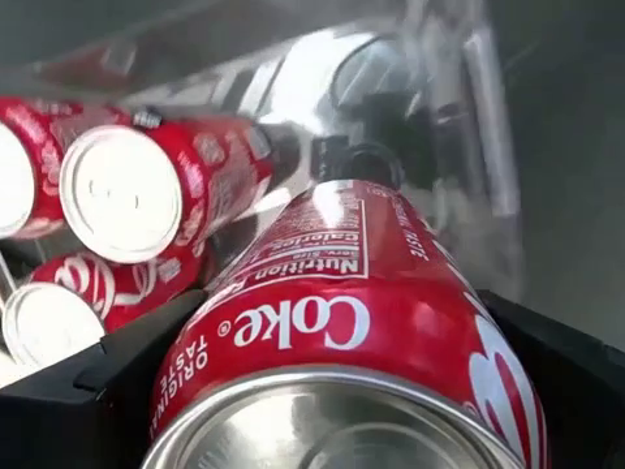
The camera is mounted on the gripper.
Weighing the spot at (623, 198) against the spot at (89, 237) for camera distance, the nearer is the spot at (89, 237).
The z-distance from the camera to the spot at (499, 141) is 26.1 cm.
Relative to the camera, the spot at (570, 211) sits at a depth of 26.7 cm.
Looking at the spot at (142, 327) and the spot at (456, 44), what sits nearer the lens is the spot at (142, 327).
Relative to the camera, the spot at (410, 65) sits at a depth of 25.6 cm.
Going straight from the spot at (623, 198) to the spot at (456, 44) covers 13.7 cm.
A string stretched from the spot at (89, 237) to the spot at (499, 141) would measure 23.2 cm.
